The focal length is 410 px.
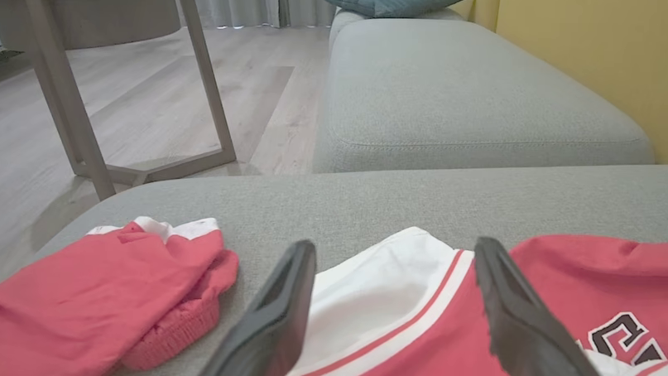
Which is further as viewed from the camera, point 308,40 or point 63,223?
point 308,40

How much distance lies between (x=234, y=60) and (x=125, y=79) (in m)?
0.616

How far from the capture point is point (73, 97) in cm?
87.6

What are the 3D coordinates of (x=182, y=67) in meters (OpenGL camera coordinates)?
(-0.843, 0.677, -2.469)

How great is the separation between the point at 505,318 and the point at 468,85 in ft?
2.362

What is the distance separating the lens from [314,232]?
0.347m

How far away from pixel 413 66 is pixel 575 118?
0.361 meters

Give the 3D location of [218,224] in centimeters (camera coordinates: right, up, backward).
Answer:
(-9.3, -3.0, -34.4)

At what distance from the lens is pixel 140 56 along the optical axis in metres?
2.744

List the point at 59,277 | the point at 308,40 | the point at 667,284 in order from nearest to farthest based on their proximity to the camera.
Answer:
the point at 667,284, the point at 59,277, the point at 308,40

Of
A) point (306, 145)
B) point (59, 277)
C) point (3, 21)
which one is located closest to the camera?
point (59, 277)

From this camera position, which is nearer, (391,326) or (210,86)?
(391,326)

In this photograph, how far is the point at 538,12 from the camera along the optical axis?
1129mm

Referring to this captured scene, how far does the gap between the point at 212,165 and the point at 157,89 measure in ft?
3.275

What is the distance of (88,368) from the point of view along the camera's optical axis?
0.215 metres

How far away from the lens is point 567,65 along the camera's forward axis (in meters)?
0.954

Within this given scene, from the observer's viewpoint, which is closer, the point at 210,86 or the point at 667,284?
the point at 667,284

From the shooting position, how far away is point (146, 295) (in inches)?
10.01

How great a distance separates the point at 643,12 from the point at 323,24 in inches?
125.50

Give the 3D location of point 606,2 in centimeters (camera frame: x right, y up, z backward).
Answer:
(57.8, 39.9, -80.4)

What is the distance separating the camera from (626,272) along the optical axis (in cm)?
23.3

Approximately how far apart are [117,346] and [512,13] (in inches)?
58.60

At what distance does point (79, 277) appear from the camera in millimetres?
277
